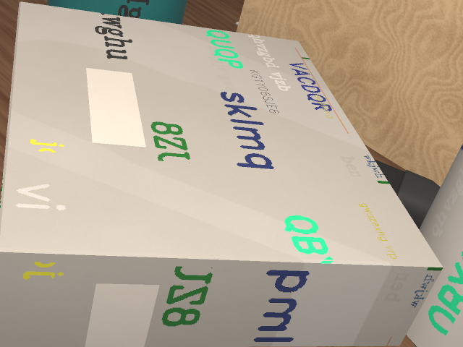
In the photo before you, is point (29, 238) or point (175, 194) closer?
point (29, 238)

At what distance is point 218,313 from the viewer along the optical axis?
21.8 centimetres

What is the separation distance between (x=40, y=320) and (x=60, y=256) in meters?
0.026

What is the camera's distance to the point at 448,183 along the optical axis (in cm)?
23.2

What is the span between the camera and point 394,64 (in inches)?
13.48

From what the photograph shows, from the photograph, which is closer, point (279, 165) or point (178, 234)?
point (178, 234)

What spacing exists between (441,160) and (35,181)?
8.27 inches

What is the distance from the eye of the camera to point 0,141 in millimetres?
294

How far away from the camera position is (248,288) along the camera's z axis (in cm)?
21.4

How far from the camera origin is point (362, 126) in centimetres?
36.5

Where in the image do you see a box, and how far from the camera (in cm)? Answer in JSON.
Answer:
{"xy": [192, 196], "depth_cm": 22.5}

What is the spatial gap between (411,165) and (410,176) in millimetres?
35

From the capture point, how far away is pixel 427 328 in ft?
0.781

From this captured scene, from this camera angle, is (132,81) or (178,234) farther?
(132,81)

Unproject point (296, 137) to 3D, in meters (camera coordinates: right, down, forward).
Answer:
(0.026, -0.014, 0.274)

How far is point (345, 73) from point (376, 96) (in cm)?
2.1

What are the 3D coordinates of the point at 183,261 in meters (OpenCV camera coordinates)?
(-0.014, 0.026, 0.201)

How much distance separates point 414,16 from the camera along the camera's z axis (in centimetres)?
32.8
